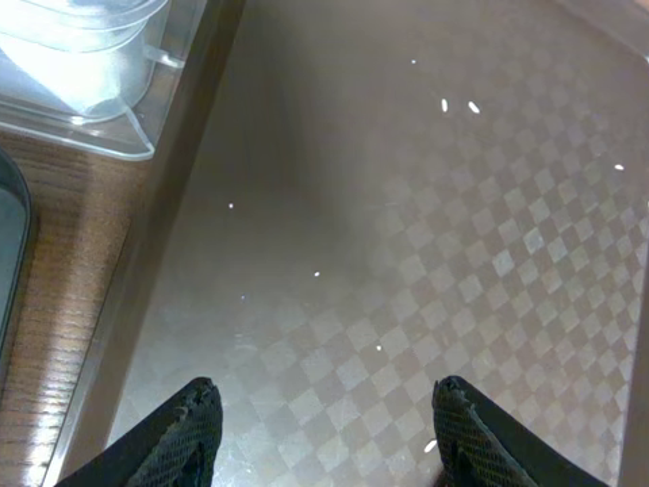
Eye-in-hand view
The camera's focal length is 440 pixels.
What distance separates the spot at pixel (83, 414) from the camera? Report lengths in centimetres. 15.9 centimeters.
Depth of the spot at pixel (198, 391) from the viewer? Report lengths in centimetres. 8.5 centimeters.
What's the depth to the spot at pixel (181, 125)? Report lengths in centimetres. 17.8 centimeters.
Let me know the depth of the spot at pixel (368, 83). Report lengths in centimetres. 21.0 centimeters.
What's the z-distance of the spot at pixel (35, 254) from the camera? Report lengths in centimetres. 15.9 centimeters.
